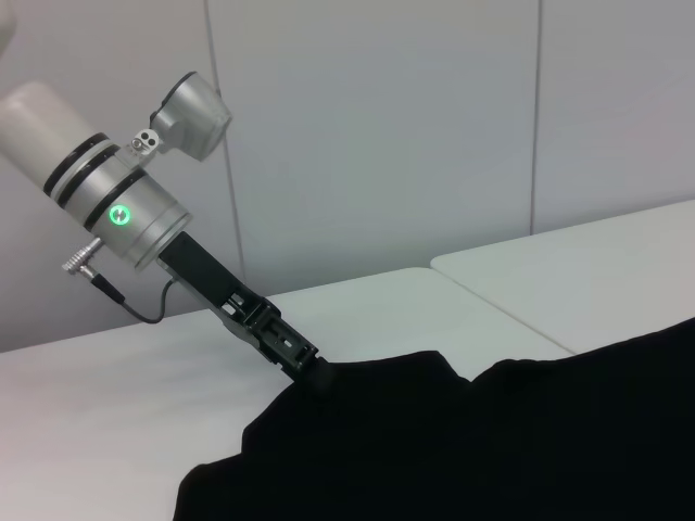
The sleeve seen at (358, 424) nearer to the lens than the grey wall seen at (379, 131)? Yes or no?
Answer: Yes.
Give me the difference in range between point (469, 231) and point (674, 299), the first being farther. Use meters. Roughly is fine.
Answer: About 0.22 m.
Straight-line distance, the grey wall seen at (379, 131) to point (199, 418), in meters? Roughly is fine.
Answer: About 0.43 m.
